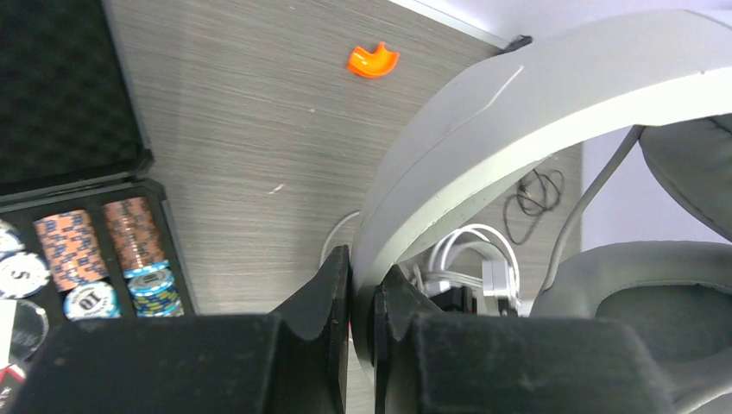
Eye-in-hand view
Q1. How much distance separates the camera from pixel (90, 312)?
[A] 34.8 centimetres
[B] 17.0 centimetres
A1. [A] 34.8 centimetres

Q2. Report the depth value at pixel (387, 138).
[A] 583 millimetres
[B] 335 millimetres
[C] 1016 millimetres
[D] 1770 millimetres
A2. [A] 583 millimetres

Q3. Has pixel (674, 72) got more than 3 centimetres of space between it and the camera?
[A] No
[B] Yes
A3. [B] Yes

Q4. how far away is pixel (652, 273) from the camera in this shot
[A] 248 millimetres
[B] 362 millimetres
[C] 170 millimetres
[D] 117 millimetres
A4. [C] 170 millimetres

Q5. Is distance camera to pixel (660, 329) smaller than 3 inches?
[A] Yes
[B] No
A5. [B] No

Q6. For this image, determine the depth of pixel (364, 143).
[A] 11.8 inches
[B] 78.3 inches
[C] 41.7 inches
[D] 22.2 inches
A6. [D] 22.2 inches

